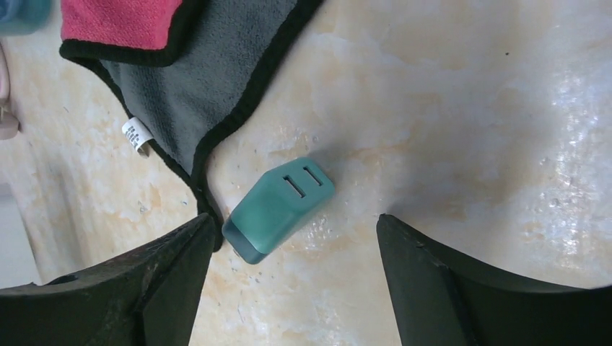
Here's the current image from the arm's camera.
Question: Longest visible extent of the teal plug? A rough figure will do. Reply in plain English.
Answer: About 56 millimetres.

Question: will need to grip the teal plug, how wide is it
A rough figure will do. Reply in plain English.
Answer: My estimate is 28 millimetres.

